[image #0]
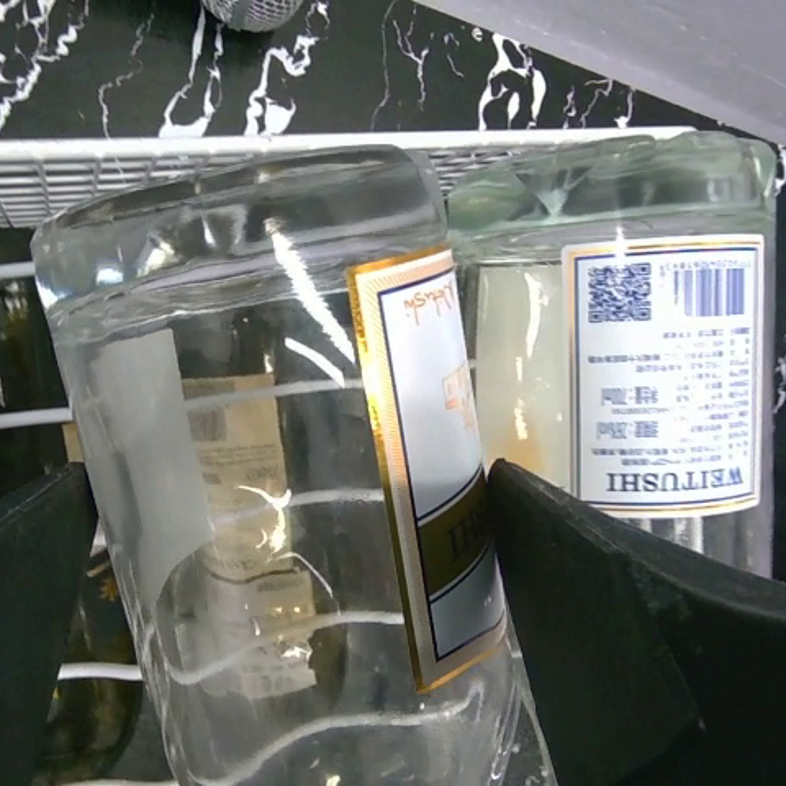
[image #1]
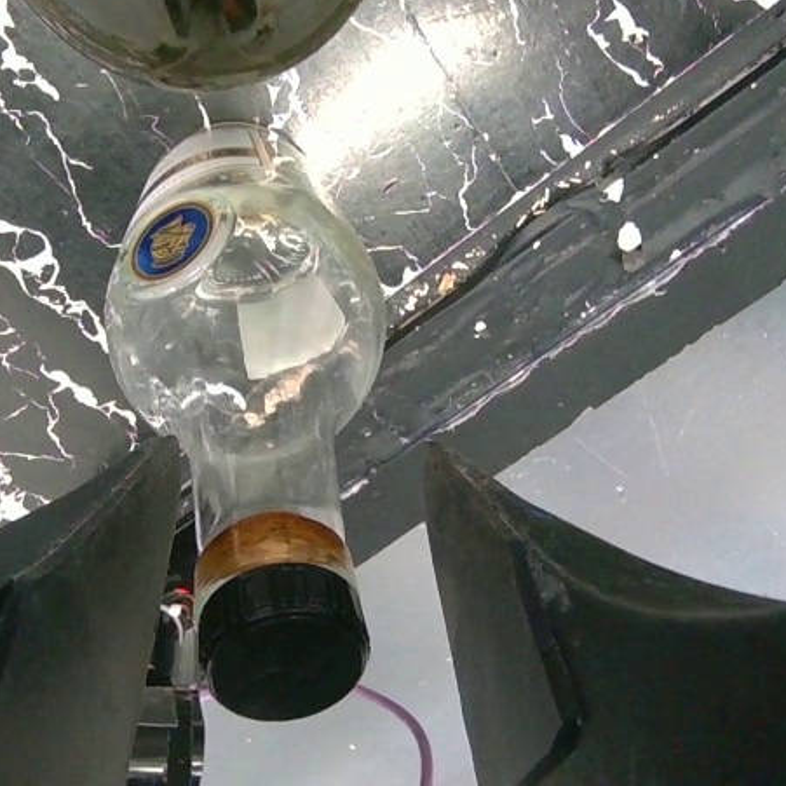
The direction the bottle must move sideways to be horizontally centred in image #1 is right.
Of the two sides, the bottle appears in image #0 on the left.
